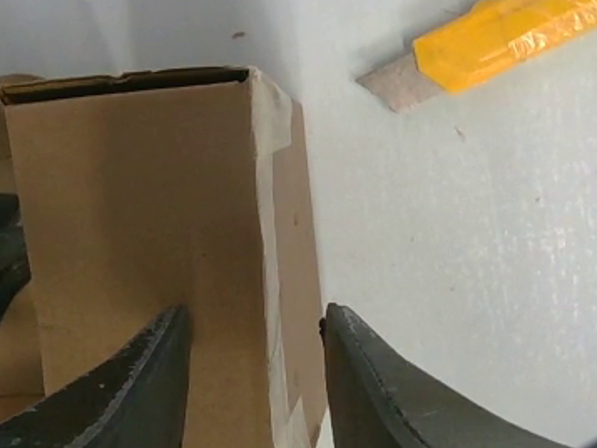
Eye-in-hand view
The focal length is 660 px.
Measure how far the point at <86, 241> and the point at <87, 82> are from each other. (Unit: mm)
36
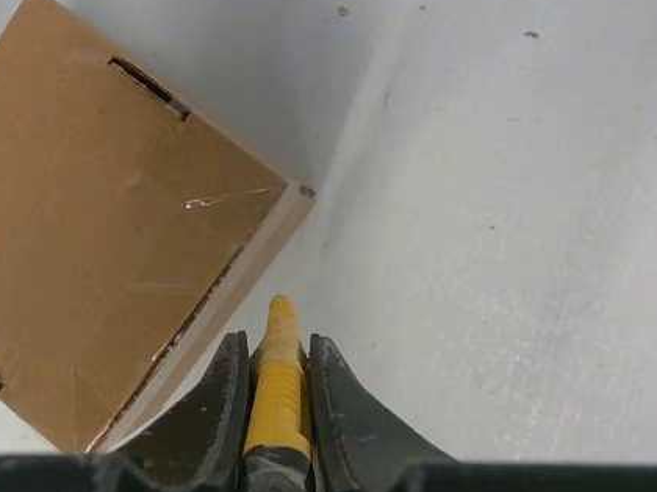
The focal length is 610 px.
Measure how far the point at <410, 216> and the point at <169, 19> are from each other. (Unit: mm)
122
